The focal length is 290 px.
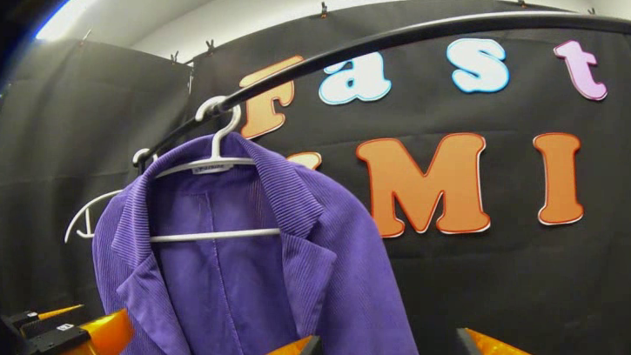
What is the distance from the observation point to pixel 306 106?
0.945m

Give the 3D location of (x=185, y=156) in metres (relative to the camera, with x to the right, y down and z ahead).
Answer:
(-0.181, -0.039, 0.355)

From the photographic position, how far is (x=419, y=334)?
70.4 centimetres

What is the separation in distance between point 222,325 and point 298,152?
0.677 meters

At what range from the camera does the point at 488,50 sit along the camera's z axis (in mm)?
721

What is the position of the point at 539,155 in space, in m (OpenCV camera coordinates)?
(0.637, -0.103, 0.618)

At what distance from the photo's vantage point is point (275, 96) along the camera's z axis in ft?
3.303

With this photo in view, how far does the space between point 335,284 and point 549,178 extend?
28.25 inches

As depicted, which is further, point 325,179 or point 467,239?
point 467,239

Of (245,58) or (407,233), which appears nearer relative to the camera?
(407,233)

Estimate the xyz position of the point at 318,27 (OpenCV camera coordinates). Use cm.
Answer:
(-2.9, -70.5, 99.7)

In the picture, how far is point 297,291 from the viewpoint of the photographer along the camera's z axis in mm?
309

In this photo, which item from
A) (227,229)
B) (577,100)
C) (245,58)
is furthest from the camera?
(245,58)

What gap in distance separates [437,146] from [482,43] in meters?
0.481

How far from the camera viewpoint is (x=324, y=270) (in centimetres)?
31.3

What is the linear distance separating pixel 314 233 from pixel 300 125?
663mm

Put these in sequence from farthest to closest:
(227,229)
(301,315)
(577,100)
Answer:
(577,100) → (227,229) → (301,315)

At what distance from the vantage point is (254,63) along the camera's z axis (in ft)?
3.554

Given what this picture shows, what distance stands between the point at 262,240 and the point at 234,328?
15.7 cm

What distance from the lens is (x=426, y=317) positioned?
2.304 ft

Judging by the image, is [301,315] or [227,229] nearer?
[301,315]

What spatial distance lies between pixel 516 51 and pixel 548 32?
8.81 inches

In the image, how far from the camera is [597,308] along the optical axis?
433mm
